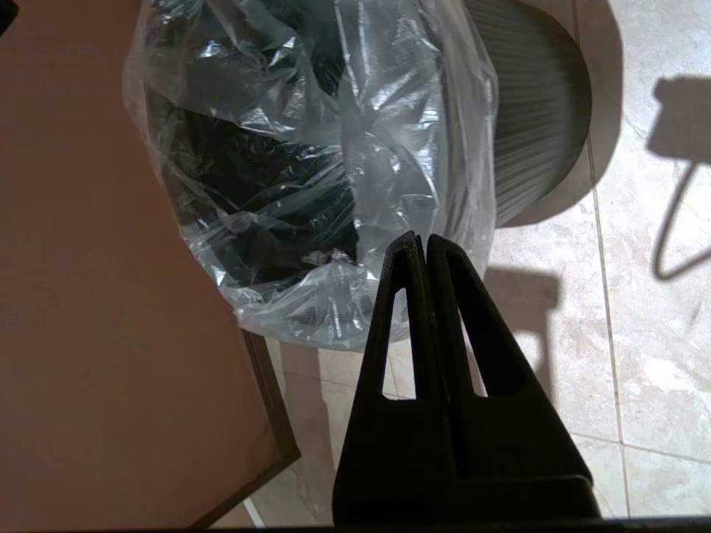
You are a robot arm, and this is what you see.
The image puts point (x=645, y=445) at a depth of 0.459 m.
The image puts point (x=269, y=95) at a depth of 0.317 m.
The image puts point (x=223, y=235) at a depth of 0.371 m.
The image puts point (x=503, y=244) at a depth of 0.502 m.
